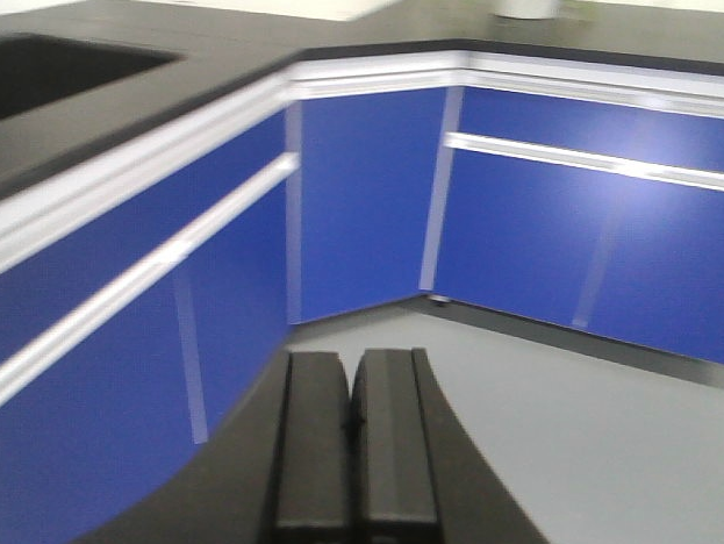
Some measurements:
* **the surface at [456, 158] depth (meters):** 1.332
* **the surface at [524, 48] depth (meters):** 1.142
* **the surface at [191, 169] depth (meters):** 0.841
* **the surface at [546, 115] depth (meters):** 1.214
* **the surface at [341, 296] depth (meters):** 1.444
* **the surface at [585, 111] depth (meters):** 1.184
